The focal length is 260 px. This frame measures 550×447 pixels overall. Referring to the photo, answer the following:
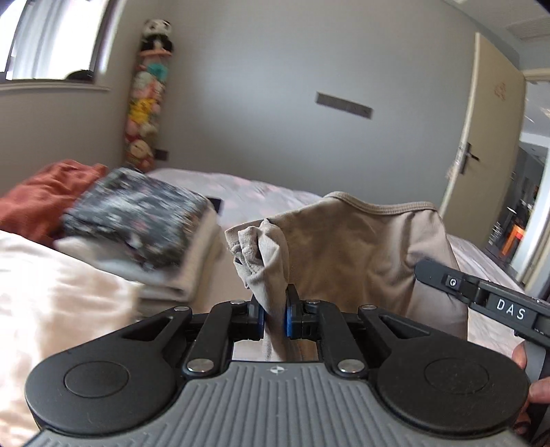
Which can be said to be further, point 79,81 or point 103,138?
point 103,138

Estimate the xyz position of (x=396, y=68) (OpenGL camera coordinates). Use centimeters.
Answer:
(92.3, 124.3, -152.1)

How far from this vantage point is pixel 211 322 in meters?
0.09

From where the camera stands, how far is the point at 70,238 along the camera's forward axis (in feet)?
1.03

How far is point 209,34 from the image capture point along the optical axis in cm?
151.2

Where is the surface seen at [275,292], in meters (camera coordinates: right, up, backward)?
(0.000, -0.030, -0.122)

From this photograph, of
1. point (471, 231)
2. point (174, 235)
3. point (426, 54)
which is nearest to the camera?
point (174, 235)

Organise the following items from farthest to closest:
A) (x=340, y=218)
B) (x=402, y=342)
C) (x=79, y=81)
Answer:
(x=79, y=81) → (x=340, y=218) → (x=402, y=342)

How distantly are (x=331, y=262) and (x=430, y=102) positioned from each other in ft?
6.84

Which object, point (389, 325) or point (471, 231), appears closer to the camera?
point (389, 325)

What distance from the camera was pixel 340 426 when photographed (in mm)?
41

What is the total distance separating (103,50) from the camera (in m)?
1.12

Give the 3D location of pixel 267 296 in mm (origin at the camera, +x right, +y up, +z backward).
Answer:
(-4, -31, -120)

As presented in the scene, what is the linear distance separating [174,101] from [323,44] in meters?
1.23

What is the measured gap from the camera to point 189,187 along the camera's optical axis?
0.94 metres

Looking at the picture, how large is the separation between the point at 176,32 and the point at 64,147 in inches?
49.12

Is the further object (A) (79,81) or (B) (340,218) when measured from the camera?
(A) (79,81)

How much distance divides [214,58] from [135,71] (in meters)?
0.63

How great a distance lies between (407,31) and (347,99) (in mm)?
845

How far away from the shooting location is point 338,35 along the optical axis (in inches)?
58.26

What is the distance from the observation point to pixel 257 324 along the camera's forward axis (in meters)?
0.10

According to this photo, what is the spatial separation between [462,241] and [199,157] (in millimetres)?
1920

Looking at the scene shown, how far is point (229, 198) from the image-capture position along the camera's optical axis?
2.964 ft
